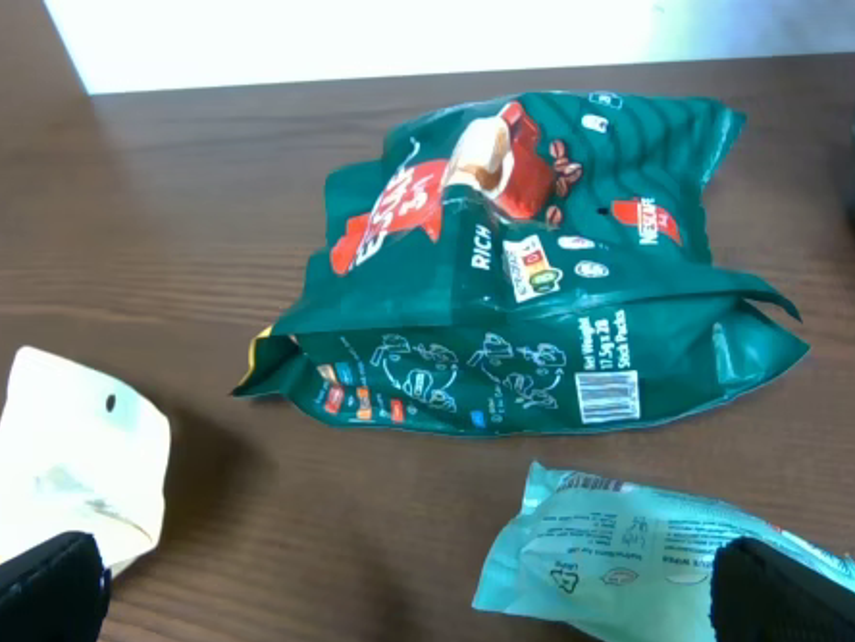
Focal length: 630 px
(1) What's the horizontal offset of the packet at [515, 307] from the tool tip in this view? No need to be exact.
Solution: right 4 centimeters
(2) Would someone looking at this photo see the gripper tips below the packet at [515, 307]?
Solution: yes
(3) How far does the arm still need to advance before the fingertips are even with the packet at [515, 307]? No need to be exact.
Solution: approx. 14 centimeters
